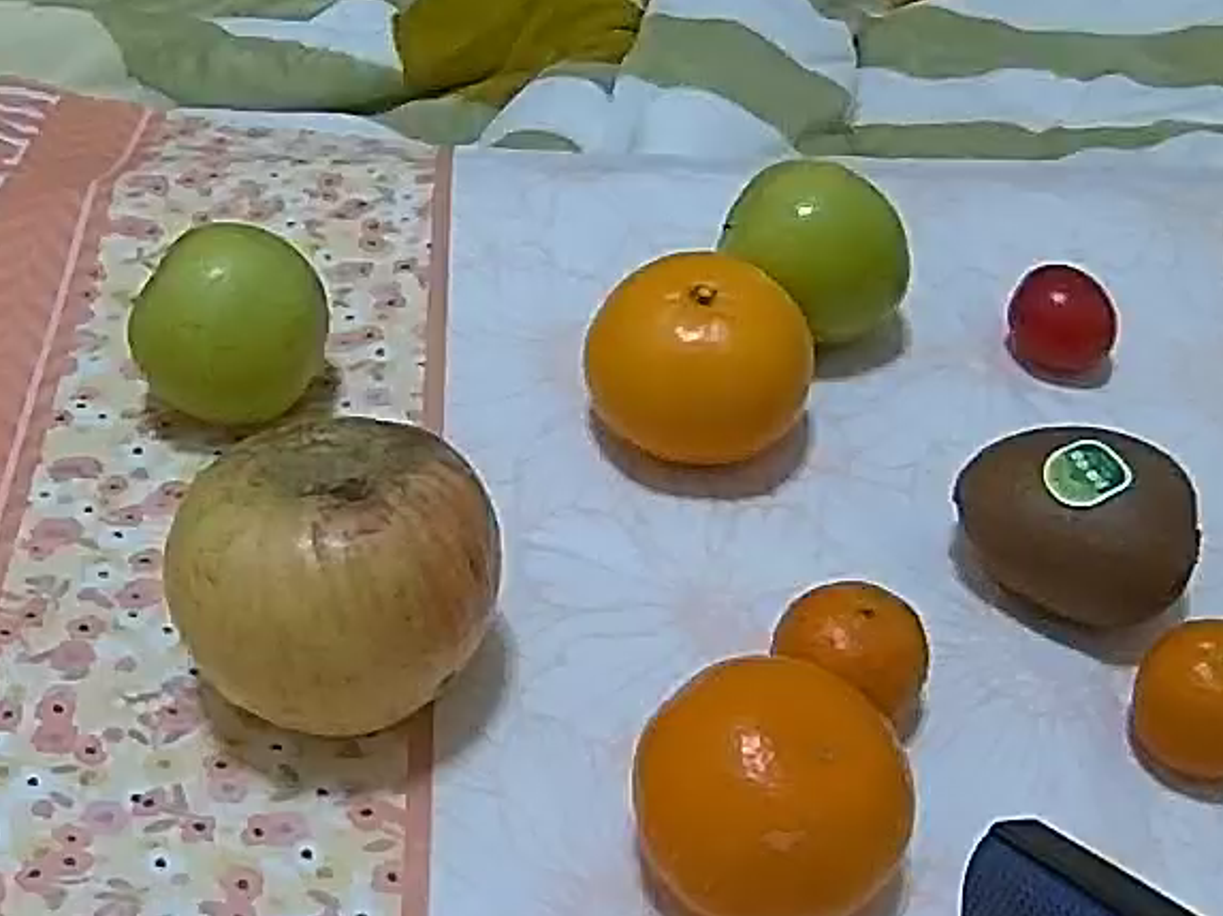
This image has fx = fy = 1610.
- Excluding the object nearer the left edge of the view, which one remains, the green apple at (233, 317) or the kiwi at (1074, 519)?
= the kiwi
- Suppose you stand behind the camera facing the same way. Which shoulder, left or right, is the green apple at (233, 317) farther from?
= right
- Is a left pan the correct fix for the kiwi at (1074, 519) being off-centre?
= no
